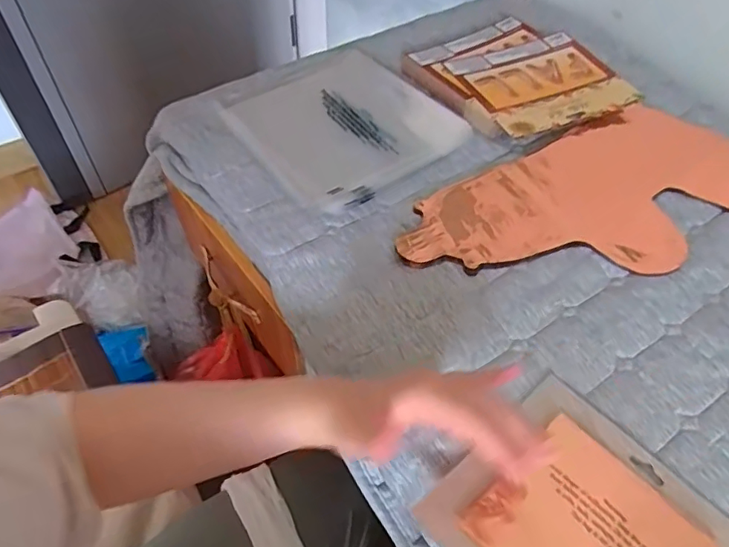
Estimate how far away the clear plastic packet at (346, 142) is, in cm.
60.1
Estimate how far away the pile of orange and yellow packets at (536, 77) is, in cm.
66.6
